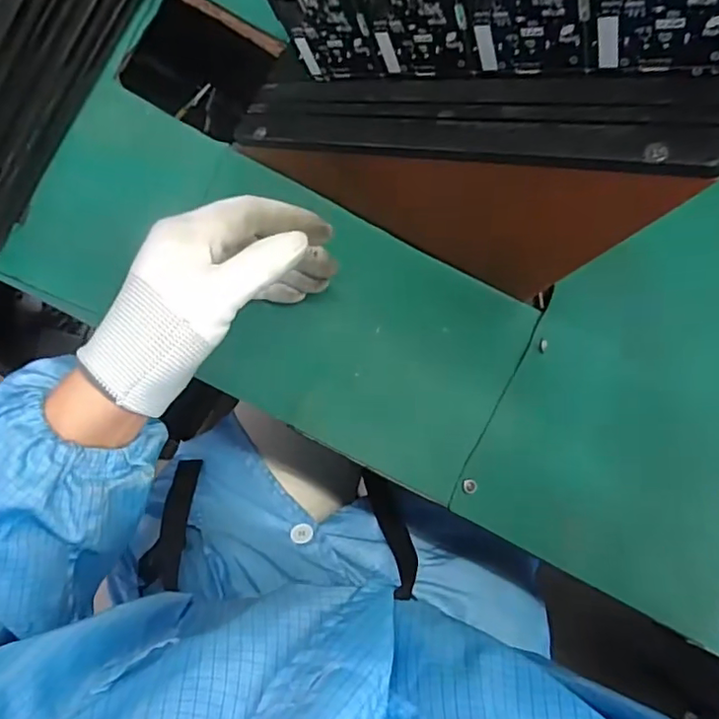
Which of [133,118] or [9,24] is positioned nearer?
[9,24]

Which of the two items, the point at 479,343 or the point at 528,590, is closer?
the point at 479,343

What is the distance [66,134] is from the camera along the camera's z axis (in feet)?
1.209

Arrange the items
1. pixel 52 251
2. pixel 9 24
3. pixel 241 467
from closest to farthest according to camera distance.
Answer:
pixel 9 24 < pixel 52 251 < pixel 241 467

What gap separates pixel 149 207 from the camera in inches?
15.26

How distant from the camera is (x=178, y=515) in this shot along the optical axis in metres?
0.464

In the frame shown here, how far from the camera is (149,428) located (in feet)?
1.075

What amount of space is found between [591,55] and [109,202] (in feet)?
0.954

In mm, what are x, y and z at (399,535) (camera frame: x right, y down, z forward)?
(34, 151, 481)

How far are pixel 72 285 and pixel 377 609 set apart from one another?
27.8 centimetres

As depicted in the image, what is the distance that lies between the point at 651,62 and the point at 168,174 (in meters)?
0.284

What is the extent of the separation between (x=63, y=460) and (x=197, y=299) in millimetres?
103

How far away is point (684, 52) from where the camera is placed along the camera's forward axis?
0.838 ft

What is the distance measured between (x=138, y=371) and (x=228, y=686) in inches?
5.91

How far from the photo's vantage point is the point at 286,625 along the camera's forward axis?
24.6cm

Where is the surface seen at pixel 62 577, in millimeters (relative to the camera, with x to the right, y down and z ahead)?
(-164, 121, 298)

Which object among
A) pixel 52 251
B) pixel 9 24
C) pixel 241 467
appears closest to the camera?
pixel 9 24

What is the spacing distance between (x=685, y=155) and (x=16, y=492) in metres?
0.323

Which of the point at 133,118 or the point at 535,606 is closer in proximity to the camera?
the point at 133,118

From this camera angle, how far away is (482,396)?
392mm

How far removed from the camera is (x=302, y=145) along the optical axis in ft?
1.166

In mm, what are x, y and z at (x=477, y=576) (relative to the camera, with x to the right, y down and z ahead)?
(108, 201, 518)

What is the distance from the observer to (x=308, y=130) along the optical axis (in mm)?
356
